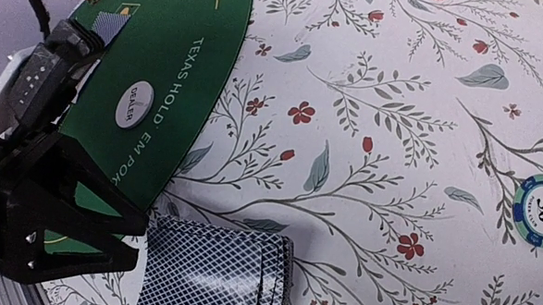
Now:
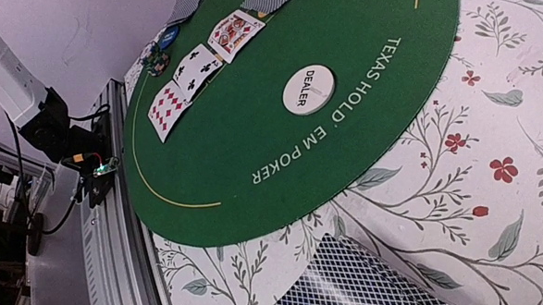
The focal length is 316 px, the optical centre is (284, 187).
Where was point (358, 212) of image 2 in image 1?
[185, 192]
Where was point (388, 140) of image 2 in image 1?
[198, 124]
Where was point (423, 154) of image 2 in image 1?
[229, 126]
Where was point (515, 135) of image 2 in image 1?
[307, 81]
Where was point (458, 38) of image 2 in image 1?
[251, 21]
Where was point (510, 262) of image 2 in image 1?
[327, 190]
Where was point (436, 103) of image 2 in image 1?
[235, 80]
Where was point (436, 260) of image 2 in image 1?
[258, 210]
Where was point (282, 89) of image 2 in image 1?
[114, 111]
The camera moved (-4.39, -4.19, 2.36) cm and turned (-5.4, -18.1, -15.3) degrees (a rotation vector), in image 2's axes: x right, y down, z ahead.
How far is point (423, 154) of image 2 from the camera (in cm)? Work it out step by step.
In image 1: (229, 126)
Lens distortion: too large to triangulate
Depth ≈ 18.6 cm
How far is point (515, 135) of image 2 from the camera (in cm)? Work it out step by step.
In image 1: (307, 81)
Lens distortion: too large to triangulate
Depth ≈ 15.4 cm
